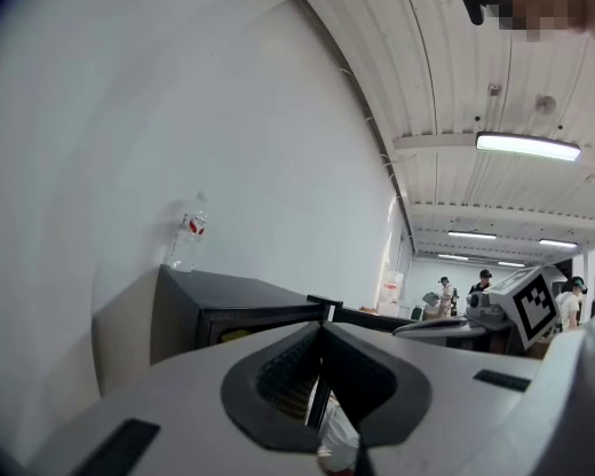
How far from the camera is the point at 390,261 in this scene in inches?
106.21

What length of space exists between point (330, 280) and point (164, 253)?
0.986 meters

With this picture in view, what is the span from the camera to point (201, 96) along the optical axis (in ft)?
1.474

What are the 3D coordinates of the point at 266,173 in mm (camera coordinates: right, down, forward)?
(-134, -270, 699)

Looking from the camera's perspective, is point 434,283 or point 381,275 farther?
point 434,283

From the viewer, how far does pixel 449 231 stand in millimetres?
3103

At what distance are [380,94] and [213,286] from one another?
2038mm

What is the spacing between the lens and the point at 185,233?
425 mm

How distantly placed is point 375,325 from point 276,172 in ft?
2.278

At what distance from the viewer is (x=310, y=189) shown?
36.70 inches

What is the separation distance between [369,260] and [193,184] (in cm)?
175.0

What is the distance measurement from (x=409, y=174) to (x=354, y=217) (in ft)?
5.860

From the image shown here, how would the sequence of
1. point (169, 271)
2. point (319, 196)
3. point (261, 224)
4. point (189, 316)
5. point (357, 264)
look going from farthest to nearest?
point (357, 264)
point (319, 196)
point (261, 224)
point (169, 271)
point (189, 316)

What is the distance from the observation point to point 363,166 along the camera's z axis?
4.837 ft

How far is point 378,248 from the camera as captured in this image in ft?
6.612

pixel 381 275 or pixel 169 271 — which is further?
pixel 381 275

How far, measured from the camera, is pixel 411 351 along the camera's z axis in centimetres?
5.7

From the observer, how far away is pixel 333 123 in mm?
1049

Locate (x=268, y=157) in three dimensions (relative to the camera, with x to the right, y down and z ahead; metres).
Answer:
(-0.128, -0.342, 0.696)

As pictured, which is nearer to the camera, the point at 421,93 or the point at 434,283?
the point at 421,93

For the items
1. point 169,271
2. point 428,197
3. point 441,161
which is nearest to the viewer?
point 169,271

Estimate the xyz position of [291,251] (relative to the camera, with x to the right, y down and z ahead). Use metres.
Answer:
(-0.032, 0.065, 0.857)

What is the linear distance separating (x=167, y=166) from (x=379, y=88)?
6.104 ft
